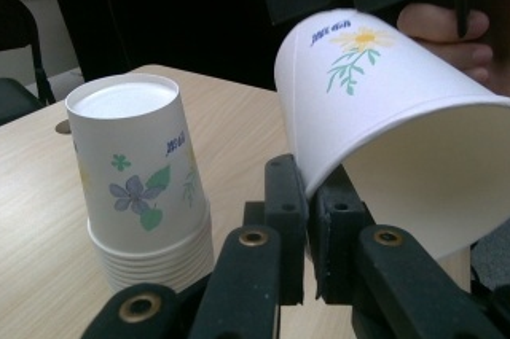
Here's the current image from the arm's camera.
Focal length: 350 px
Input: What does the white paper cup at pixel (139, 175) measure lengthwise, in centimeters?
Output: Roughly 9.9 cm.
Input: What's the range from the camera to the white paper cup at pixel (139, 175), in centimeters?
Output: It's 16.6 cm away.
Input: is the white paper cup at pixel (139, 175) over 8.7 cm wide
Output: no
